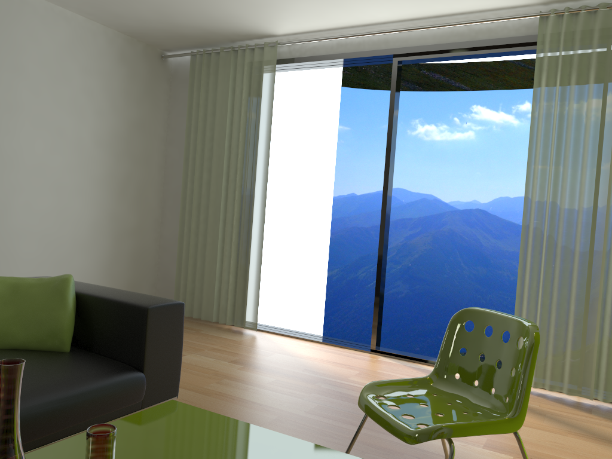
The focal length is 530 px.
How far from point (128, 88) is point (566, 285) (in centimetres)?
408

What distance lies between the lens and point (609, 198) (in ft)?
11.1

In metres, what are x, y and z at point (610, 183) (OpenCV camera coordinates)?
(1.95, -0.29, 3.39)

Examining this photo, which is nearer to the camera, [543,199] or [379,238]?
[543,199]

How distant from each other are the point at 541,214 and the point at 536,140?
0.51 m

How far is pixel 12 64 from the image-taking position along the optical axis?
4027mm

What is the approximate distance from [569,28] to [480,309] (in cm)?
244

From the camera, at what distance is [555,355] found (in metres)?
3.54

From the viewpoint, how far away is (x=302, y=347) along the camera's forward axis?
4358 millimetres

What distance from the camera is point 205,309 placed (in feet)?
16.4

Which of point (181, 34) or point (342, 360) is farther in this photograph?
point (181, 34)

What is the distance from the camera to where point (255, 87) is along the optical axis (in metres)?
4.78

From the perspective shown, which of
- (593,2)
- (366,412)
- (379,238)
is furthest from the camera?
(379,238)

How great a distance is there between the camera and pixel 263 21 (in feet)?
14.2

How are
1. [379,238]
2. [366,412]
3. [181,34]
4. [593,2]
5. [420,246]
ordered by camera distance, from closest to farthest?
[366,412] < [593,2] < [379,238] < [181,34] < [420,246]

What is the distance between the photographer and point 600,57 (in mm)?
3436

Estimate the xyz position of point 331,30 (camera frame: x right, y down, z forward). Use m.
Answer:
(0.21, -1.66, 4.41)

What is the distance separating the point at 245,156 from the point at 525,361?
351 centimetres

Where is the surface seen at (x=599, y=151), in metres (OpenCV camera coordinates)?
(1.91, -0.51, 3.45)

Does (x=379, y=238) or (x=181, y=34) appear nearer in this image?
(x=379, y=238)

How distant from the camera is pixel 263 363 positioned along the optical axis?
3.80 metres

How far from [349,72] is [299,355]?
7.55 m

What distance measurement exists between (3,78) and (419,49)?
125 inches
